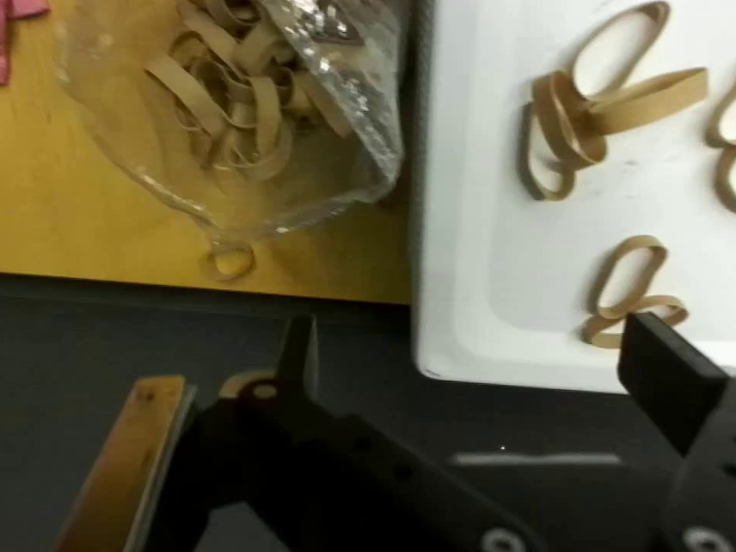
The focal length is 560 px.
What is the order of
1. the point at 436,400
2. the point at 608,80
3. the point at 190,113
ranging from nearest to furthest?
the point at 608,80, the point at 190,113, the point at 436,400

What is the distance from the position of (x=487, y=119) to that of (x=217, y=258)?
0.324m

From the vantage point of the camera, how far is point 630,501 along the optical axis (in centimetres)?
8.3

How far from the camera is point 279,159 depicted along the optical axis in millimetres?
314

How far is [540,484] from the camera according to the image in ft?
0.289

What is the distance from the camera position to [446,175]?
310 millimetres

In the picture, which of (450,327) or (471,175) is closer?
(471,175)

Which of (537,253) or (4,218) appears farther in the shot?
(4,218)

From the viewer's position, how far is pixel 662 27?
265 millimetres

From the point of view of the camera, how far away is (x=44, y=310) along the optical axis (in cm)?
57.8

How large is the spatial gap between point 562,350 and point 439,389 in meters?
0.160

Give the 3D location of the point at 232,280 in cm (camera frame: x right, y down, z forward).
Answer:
(-13.1, 0.4, 54.5)

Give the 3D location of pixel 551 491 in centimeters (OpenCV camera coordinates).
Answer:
(2.8, 3.3, 8.6)

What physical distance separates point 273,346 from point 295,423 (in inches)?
17.88

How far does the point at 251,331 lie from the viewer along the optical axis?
0.558 metres

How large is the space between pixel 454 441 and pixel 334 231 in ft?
0.681

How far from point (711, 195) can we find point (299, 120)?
0.226m

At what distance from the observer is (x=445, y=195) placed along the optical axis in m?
0.316

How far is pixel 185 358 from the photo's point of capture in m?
0.539

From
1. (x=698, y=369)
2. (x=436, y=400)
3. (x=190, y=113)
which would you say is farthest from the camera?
(x=436, y=400)

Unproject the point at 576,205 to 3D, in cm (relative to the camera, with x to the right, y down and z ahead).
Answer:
(11.6, -3.9, 31.2)

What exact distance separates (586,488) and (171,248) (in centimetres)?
50.5

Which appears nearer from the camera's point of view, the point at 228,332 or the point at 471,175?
the point at 471,175
